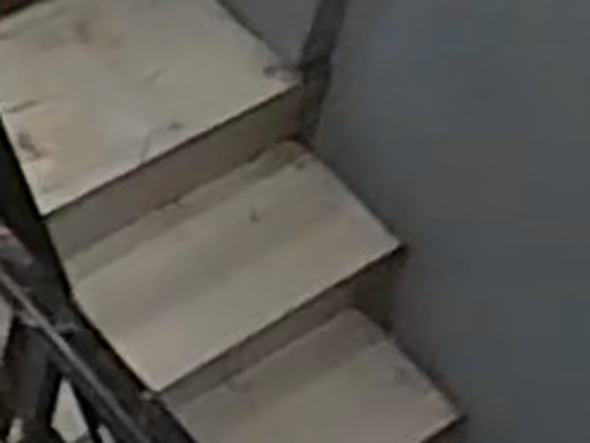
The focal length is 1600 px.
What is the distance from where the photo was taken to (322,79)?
8.640ft

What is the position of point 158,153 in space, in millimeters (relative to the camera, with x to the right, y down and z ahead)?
(-217, -109, 2559)

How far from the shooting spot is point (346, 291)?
2.65m

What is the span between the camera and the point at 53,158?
2.50 meters

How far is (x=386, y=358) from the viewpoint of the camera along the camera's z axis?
104.43 inches

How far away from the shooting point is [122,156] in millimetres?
2545

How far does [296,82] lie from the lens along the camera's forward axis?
2.60 meters

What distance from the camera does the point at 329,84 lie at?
103.98 inches

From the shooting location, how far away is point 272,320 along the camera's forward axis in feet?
8.81

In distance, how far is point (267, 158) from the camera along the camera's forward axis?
2642 mm
